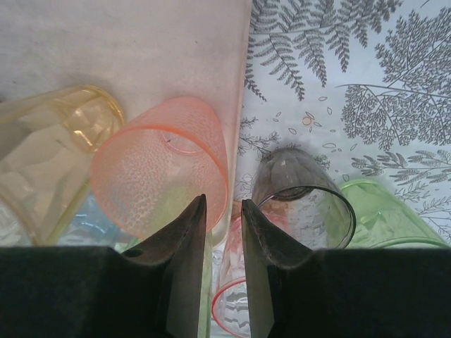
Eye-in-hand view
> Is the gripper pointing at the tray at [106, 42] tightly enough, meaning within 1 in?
no
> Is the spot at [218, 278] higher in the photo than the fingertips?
No.
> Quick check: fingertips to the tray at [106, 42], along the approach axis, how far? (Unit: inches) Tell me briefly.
Around 4.9 in to go.
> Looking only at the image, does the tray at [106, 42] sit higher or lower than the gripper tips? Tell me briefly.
The tray at [106, 42] is higher in the image.
